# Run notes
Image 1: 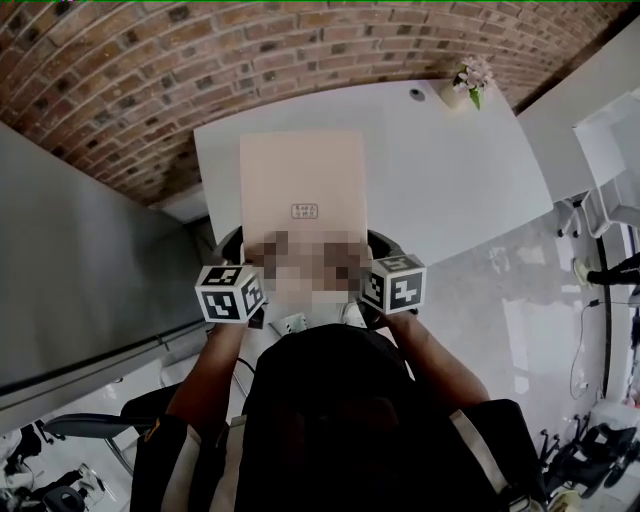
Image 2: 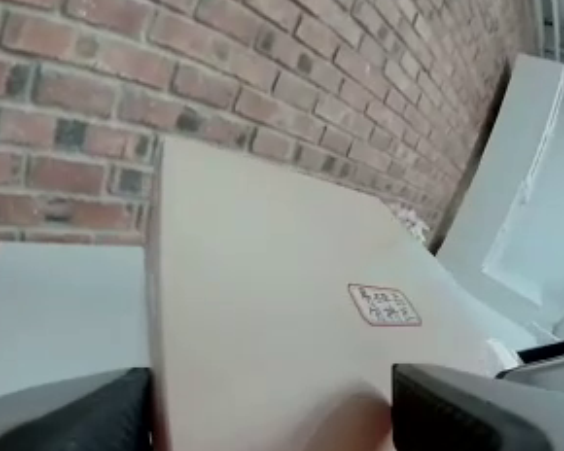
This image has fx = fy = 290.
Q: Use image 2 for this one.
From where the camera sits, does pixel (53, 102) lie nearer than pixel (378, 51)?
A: yes
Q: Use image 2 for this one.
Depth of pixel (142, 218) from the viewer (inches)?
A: approximately 18.5 inches
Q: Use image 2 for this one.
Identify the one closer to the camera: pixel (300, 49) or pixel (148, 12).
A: pixel (148, 12)
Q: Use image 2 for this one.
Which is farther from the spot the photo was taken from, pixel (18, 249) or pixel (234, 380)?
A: pixel (18, 249)
